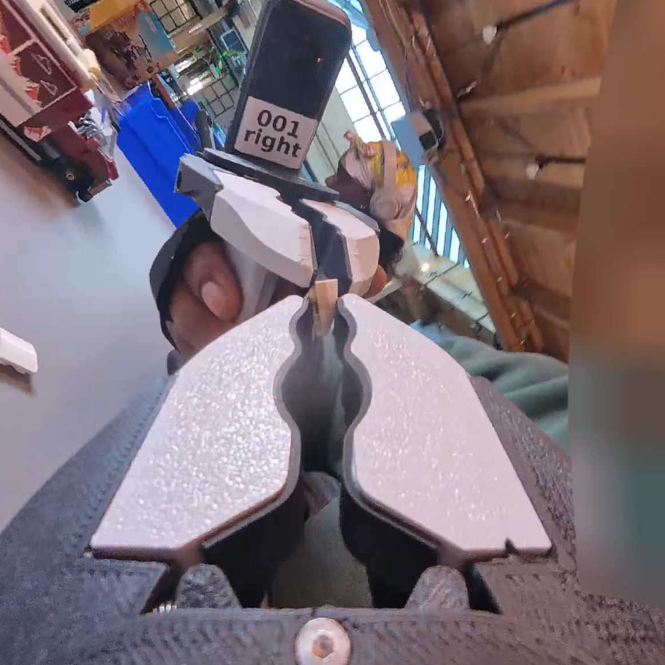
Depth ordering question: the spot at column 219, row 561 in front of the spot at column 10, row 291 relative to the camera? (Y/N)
Y
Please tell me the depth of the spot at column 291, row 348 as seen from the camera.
Around 10.3 cm.
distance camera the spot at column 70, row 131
31.7 cm from the camera.
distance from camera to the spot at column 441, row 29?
Roughly 486.4 cm.
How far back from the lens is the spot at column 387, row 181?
Close to 164.8 cm.
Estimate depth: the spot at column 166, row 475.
Looks like 7.3 cm.
